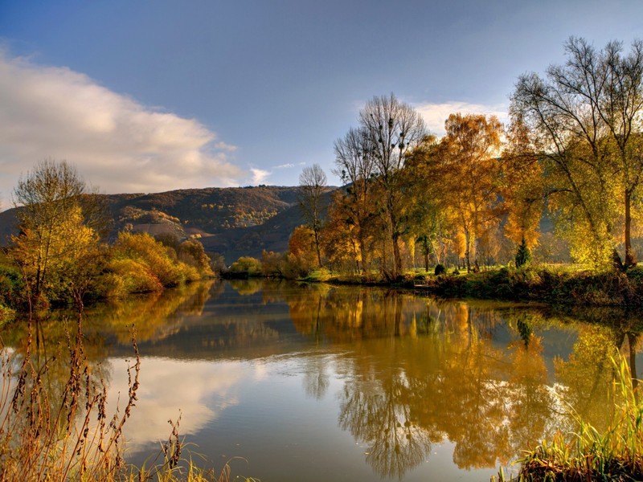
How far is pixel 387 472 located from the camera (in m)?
4.46

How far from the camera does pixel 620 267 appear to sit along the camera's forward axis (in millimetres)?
17953

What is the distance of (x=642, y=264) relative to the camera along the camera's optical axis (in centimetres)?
2127

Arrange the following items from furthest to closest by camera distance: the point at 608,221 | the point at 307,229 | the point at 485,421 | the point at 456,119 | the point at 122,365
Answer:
the point at 307,229, the point at 456,119, the point at 608,221, the point at 122,365, the point at 485,421

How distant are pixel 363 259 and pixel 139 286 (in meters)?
18.9

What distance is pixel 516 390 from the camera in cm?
689

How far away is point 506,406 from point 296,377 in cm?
377

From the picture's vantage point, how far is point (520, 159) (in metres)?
22.0

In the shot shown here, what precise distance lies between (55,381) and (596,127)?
73.6ft

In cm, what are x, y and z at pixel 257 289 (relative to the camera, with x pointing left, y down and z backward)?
(582, 443, -3931)

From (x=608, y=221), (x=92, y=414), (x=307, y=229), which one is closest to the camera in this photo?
(x=92, y=414)

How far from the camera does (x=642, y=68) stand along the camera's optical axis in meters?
17.8

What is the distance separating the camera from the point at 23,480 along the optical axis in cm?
282

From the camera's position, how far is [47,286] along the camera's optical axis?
2253cm

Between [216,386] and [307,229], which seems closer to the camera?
[216,386]

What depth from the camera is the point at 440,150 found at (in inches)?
1142

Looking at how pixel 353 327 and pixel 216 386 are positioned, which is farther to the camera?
pixel 353 327

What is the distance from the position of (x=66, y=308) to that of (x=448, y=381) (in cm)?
2245

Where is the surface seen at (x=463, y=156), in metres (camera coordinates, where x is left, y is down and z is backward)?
(-9.15, -5.47, -27.83)

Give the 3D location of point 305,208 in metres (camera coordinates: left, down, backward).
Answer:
(1.86, -3.68, -48.84)

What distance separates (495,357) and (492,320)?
6003 mm

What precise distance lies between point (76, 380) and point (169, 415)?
13.2 ft

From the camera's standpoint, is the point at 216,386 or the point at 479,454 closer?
the point at 479,454
